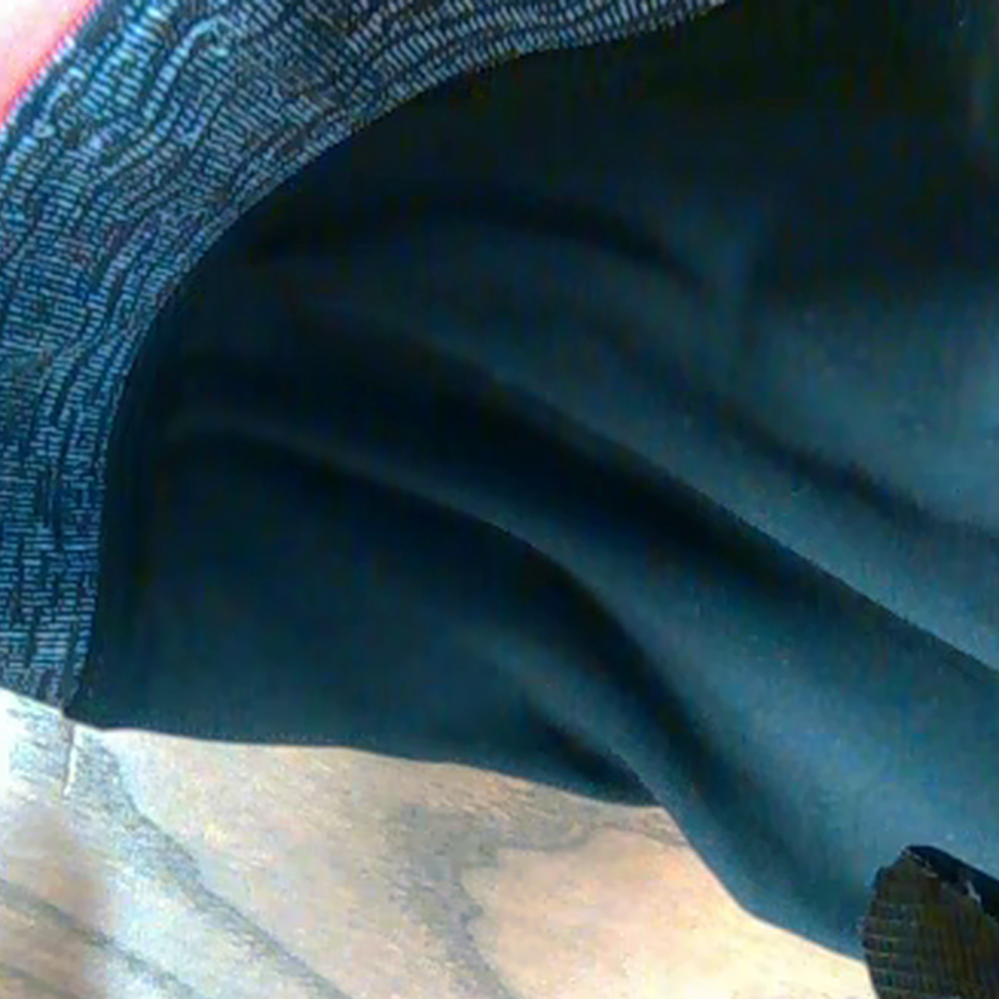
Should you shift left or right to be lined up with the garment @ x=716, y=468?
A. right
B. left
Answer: A
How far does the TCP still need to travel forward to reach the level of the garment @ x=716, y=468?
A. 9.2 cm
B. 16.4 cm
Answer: A
